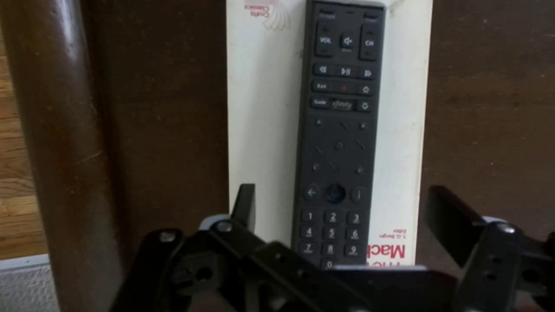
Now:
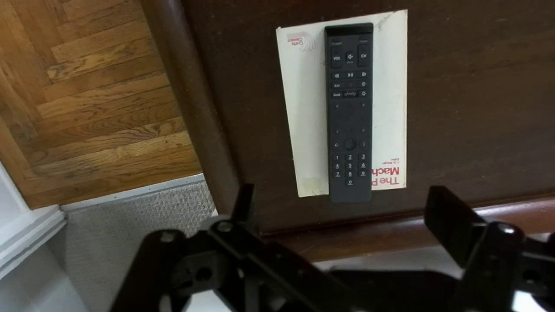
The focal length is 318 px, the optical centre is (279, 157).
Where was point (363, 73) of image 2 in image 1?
[367, 73]
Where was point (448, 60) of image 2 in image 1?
[483, 81]
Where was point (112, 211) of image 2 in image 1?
out of view
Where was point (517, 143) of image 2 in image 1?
out of view
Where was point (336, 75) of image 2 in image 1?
[322, 69]
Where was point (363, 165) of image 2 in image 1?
[355, 235]
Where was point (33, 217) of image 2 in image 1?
out of view
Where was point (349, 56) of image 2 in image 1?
[346, 40]
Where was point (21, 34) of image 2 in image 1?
out of view
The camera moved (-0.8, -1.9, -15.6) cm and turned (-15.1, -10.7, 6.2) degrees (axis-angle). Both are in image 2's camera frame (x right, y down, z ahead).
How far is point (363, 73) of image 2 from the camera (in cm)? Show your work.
Same point in image 1: (367, 73)
Lens distortion: small
Corrected for the turn = (367, 73) rotated by (15.1, 10.7, -6.2) degrees = (434, -52)
Disparity in y = -52 - 73 = -125 px
Pixels from centre = -52 - 157 = -209 px
Depth = (focal length * move down - pixels from centre * move ahead) / disparity = (318 * (-1.9) - (-209) * (-15.6)) / (-125) = (-604.2 - 3260.4) / (-125) = -3864.6 / (-125) = 30.9 cm
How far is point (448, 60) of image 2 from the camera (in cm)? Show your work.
Same point in image 1: (483, 81)
Lens distortion: small
Corrected for the turn = (483, 81) rotated by (15.1, 10.7, -6.2) degrees = (598, -73)
Disparity in x = 598 - 448 = 150 px
Pixels from centre = 598 - 279 = 319 px
Depth = (focal length * move right - pixels from centre * move ahead) / disparity = (318 * (-0.8) - 319 * (-15.6)) / 150 = (-254.4 - (-4976.4)) / 150 = 4722 / 150 = 31.5 cm
